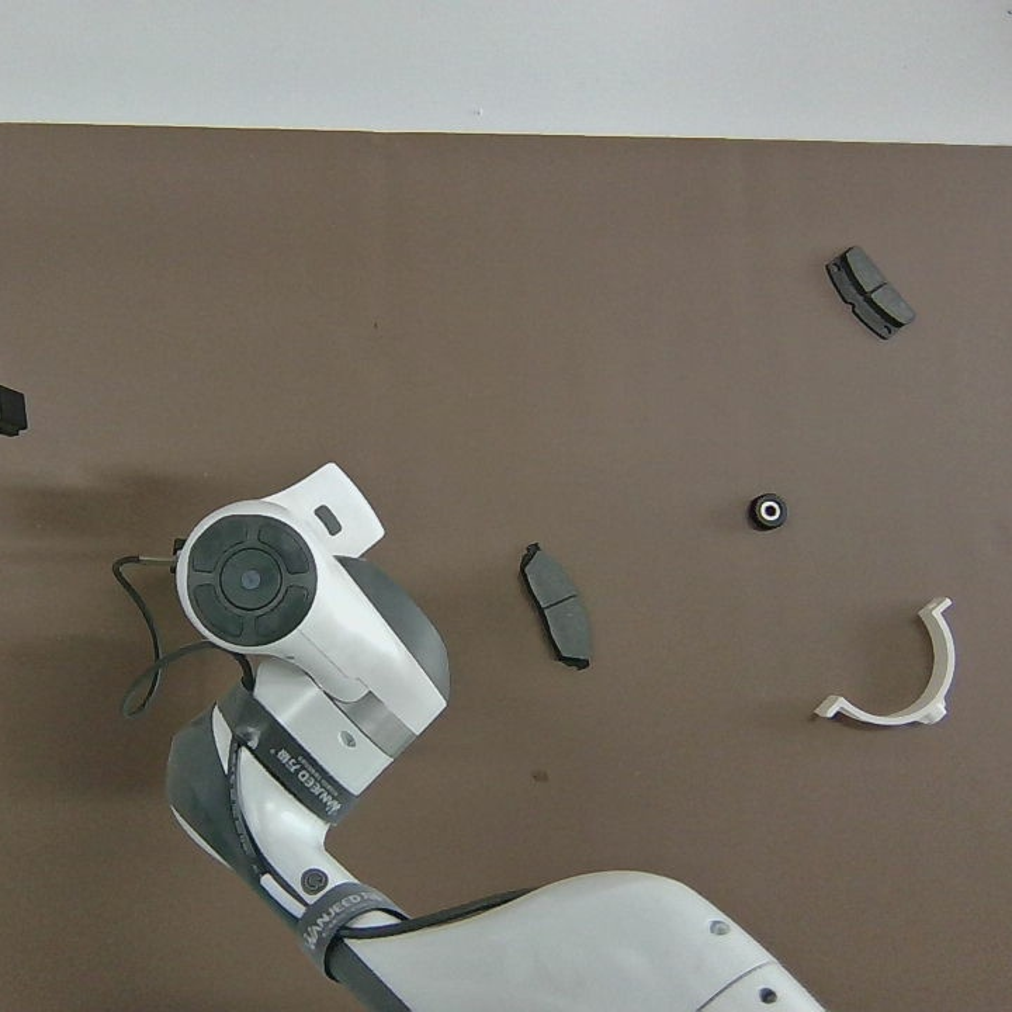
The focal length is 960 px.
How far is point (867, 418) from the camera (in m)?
0.893
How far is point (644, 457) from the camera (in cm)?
89.0
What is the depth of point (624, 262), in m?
0.916
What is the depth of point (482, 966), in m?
0.425
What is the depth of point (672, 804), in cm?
84.9
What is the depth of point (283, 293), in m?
0.906
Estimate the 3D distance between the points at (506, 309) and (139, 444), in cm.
36.3
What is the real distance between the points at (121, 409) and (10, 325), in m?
0.131
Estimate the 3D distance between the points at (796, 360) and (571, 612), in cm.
32.0
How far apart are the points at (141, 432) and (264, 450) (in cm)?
11.6
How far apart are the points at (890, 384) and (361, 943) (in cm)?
72.7
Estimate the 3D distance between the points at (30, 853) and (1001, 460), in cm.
94.5
